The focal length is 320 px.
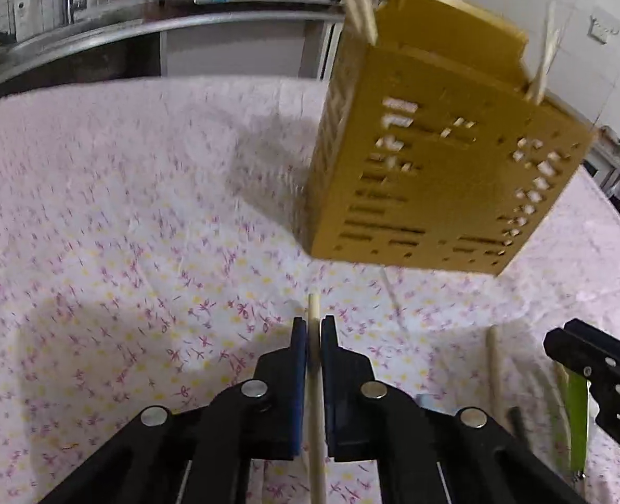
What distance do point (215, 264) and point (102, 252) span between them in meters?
0.073

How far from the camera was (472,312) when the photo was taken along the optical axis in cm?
19.1

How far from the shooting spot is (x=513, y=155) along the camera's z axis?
0.140m

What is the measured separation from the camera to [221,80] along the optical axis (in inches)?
13.53

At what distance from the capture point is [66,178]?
19.7 cm

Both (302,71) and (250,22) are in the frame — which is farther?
(302,71)

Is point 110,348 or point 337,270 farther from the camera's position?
point 337,270

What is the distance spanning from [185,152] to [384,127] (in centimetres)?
17.1

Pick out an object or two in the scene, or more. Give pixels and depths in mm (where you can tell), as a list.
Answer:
- yellow slotted utensil holder [437, 151]: 140 mm
- pale chopstick [317, 437]

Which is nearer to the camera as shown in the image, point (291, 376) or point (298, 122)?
point (291, 376)

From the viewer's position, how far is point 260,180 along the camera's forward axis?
0.756 feet

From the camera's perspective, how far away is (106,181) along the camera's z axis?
0.202 meters

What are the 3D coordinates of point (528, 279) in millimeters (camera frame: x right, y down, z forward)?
(180, 23, 221)

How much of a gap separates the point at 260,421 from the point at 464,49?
0.227 metres

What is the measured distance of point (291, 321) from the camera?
0.165 meters

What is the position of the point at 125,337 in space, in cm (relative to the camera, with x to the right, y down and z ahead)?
(-9.3, 4.3, 13.9)

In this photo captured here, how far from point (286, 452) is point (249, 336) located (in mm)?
93

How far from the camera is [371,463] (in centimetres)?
12.3
